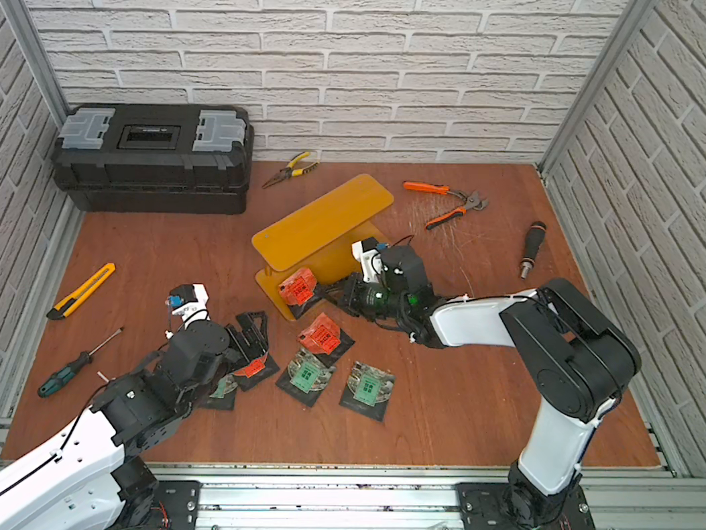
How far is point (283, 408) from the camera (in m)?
0.856
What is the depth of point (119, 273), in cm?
102.7
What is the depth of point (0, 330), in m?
0.929
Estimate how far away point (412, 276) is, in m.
0.761
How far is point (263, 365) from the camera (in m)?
0.899
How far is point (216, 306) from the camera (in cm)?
97.8
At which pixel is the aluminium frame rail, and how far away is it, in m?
(235, 510), 0.768 m
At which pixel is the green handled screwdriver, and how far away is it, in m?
(60, 378), 0.862 m
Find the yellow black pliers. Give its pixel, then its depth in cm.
(278, 177), 119.8 cm
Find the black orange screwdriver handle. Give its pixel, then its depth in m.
(537, 231), 1.080 m
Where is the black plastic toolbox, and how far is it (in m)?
(188, 160), 0.998 m
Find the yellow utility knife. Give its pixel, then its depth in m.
(82, 290), 0.985 m
